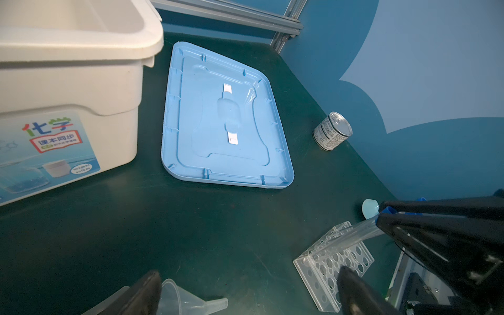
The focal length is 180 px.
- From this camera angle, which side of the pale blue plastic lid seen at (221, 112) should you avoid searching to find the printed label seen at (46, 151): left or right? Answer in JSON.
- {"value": "right"}
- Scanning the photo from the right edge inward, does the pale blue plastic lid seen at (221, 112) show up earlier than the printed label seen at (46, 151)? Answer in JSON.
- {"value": "yes"}
